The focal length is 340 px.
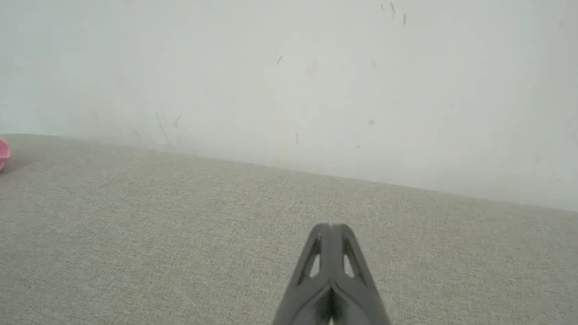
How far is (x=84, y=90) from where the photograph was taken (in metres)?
0.69

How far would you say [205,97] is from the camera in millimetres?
616

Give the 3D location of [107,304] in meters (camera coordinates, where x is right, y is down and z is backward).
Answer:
(-0.142, 0.111, -0.271)

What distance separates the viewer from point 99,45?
62.7 centimetres

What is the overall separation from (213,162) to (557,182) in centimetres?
54.9

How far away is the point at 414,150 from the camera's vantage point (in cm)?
54.8

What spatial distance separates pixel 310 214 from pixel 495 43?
33.9 centimetres

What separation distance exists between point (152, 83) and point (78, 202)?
0.989 feet

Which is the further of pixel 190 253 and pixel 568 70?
pixel 568 70

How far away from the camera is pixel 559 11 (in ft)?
1.28

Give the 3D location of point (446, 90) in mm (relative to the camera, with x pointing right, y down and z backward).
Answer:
(233, -106, -483)

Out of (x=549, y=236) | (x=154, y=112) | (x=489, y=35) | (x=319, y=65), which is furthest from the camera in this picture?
(x=154, y=112)

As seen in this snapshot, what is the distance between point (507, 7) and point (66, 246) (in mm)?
560

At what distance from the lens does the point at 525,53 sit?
425 mm

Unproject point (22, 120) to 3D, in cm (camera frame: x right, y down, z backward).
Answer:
(-56.4, -8.8, -78.2)

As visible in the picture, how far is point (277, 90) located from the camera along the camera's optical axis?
56.7 cm

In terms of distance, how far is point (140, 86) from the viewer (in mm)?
646

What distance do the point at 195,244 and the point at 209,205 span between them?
0.07 m

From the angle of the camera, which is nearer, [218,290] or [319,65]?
[218,290]

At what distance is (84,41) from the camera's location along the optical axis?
24.94 inches

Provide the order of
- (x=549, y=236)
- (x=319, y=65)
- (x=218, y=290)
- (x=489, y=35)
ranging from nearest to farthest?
(x=218, y=290) < (x=549, y=236) < (x=489, y=35) < (x=319, y=65)

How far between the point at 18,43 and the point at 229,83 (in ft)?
1.35

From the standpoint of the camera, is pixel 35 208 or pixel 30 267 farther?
pixel 35 208
